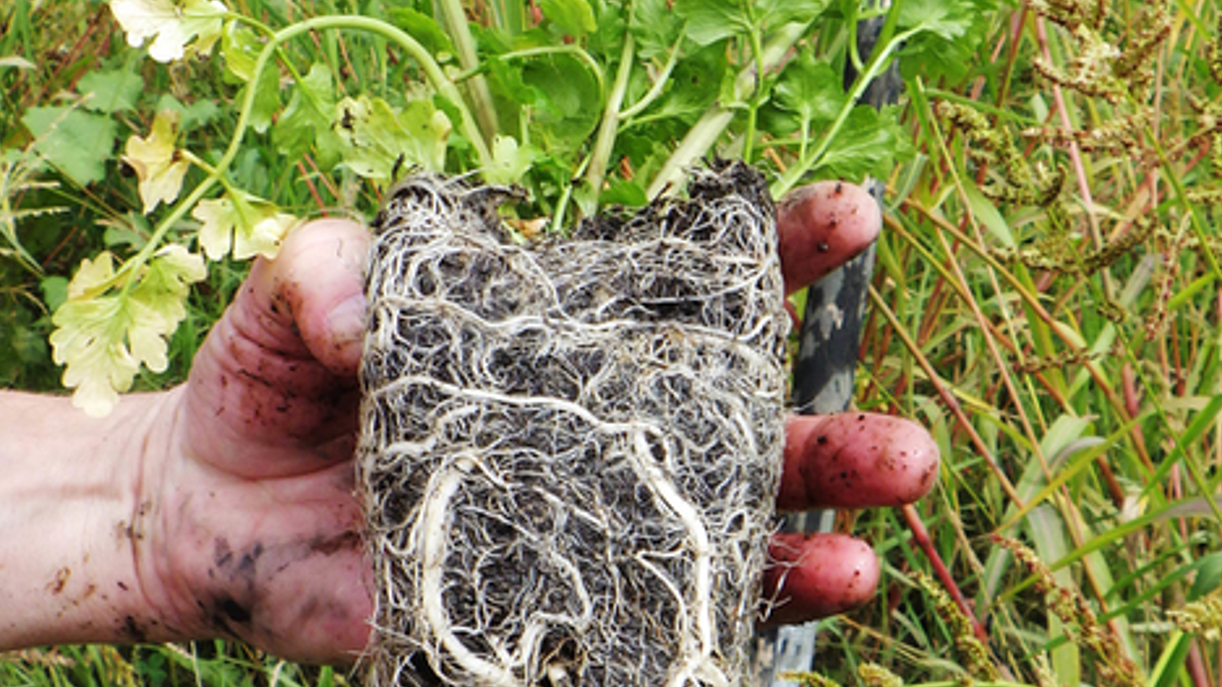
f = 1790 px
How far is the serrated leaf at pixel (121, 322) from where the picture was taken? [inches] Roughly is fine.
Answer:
16 inches
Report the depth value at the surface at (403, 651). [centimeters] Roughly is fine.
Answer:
43 centimeters
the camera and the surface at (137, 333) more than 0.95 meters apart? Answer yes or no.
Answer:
no
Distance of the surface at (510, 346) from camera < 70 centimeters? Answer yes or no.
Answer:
yes
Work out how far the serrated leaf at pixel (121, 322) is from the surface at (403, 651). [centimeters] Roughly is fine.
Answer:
10 centimeters
